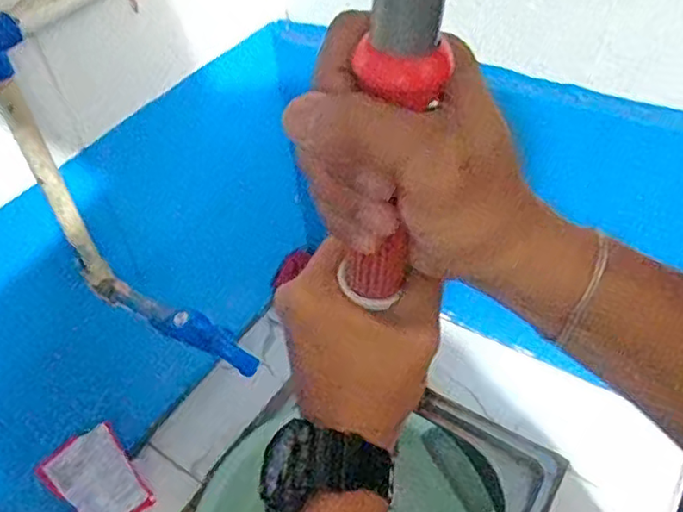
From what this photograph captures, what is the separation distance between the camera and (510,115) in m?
0.64

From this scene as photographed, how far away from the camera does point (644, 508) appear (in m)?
0.71

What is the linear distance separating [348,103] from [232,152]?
60.3cm

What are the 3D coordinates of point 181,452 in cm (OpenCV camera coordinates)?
(-21.4, 26.2, 80.8)

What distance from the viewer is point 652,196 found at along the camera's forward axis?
2.051 ft

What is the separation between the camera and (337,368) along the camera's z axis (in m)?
0.31

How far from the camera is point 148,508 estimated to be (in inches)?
29.72

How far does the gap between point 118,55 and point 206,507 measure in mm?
528

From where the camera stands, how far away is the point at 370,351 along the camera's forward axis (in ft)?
1.01

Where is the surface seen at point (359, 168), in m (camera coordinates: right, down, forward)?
(0.007, -0.033, 0.235)

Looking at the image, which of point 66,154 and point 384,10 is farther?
point 66,154

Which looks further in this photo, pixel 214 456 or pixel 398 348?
pixel 214 456

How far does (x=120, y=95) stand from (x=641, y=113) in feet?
1.64

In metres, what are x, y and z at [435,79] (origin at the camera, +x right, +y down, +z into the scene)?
(0.034, -0.064, 0.224)

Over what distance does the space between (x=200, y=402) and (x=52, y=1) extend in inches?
21.49

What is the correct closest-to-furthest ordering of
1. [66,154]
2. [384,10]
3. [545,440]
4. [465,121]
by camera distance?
[384,10] → [465,121] → [66,154] → [545,440]

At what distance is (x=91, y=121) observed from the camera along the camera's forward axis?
1.914ft

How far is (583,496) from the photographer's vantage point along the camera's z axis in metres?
0.74

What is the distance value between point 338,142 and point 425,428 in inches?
23.03

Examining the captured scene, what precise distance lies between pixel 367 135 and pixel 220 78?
0.58 meters

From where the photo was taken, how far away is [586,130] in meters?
0.61

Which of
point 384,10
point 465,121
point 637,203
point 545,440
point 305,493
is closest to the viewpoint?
point 384,10
